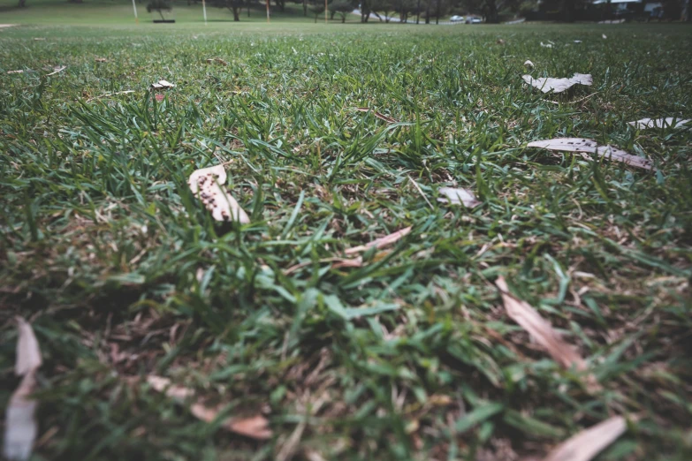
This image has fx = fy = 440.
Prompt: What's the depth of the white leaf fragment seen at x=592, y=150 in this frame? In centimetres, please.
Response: ~42.3 cm

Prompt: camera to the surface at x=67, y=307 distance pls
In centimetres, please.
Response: ~26.0 cm

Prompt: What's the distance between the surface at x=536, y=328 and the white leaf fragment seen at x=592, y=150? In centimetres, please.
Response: ~24.9 cm

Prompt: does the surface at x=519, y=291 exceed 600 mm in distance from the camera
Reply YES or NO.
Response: NO

